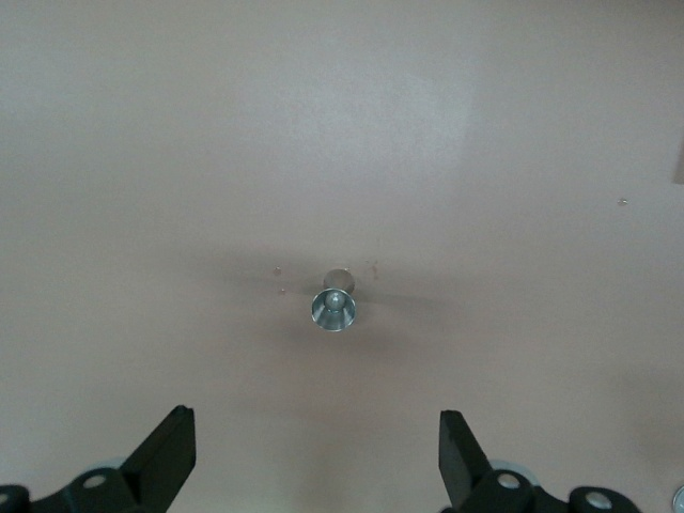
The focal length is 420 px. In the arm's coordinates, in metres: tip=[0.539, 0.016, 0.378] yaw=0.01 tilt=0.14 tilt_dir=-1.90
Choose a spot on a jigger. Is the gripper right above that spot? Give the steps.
Jigger: at (332, 308)
Where the gripper would land: (351, 244)
Gap right in the image ≈ -0.020 m
Gap up in the image ≈ -0.056 m
Image right, in the arm's axes = (cos(yaw), sin(yaw)) = (cos(0.01), sin(0.01)) = (1.000, 0.010)
Image up, in the arm's axes = (-sin(yaw), cos(yaw)) = (-0.010, 1.000)
Move = gap right * image right + gap up * image up = -0.020 * (1.000, 0.010) + (-0.056) * (-0.010, 1.000) = (-0.019, -0.056) m
Goal = tip + move = (0.539, 0.016) + (-0.019, -0.056) = (0.520, -0.040) m
Length of the move = sqrt((-0.019)^2 + (-0.056)^2) = 0.059 m
Lined up (within 0.02 m)? 0.059 >= 0.02, so no
